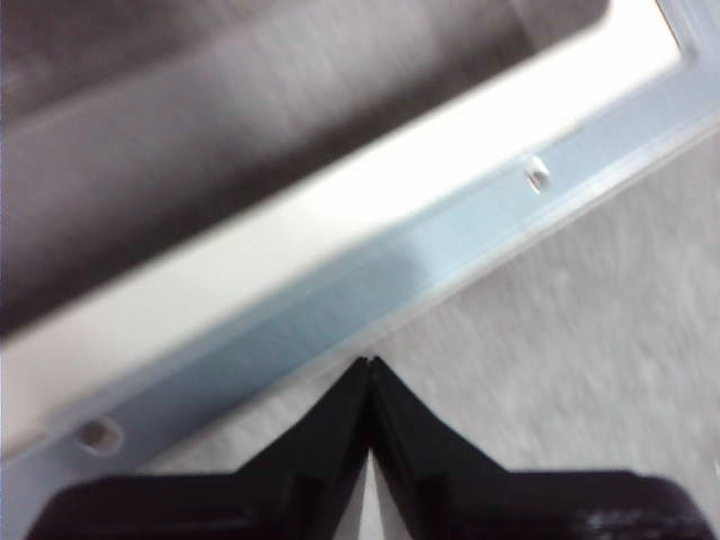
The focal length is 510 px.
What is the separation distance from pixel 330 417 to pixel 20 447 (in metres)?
0.07

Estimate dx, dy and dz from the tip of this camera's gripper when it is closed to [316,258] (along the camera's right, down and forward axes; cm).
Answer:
(-1.4, -3.3, 0.3)

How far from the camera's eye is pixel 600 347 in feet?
0.64

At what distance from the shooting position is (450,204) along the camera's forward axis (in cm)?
13.5

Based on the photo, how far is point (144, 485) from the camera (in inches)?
2.22

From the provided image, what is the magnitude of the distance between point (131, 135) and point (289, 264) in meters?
0.08

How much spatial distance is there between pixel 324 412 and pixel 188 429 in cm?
3.8

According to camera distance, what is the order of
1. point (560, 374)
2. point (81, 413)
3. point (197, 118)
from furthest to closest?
point (560, 374) > point (197, 118) > point (81, 413)

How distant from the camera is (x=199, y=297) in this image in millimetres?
120

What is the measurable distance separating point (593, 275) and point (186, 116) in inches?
6.13

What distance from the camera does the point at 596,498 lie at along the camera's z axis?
0.05 m

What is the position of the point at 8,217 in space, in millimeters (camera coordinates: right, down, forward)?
(-106, -16, 151)

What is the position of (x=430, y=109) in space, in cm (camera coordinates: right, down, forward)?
(2.2, -5.7, 18.1)

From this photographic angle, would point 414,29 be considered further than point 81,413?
Yes

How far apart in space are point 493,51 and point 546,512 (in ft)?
0.57

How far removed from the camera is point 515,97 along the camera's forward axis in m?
0.14

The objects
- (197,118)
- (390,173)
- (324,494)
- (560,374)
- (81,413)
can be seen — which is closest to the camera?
(324,494)

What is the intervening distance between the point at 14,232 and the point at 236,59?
0.09 meters

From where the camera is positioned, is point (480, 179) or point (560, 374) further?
point (560, 374)

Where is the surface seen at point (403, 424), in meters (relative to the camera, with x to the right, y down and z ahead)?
(0.006, 0.028, 0.094)

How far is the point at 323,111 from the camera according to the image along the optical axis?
0.568ft

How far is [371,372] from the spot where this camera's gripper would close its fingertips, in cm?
0.7

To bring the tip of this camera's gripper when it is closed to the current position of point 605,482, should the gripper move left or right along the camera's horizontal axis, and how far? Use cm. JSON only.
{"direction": "right", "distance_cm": 2.5}

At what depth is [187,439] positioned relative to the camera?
11.6 cm

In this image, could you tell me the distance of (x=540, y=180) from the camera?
0.14 metres

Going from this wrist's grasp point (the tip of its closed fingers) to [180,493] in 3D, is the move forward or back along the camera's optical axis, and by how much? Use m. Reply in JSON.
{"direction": "back", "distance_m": 0.068}

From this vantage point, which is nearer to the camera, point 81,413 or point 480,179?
point 81,413
